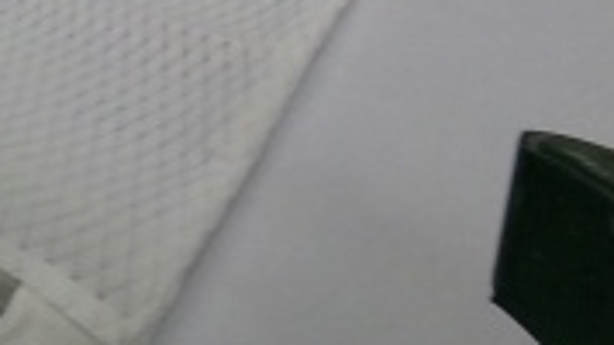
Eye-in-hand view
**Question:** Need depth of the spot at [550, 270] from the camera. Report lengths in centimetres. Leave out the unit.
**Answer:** 9.3

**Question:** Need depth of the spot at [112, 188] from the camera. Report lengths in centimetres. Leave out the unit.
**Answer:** 19.4

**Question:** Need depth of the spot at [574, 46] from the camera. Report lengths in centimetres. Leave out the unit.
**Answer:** 24.3

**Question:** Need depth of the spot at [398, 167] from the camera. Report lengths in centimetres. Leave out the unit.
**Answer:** 20.8

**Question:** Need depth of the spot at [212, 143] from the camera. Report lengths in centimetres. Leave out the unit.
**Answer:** 20.6

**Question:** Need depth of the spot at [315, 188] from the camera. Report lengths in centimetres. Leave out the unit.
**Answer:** 20.1

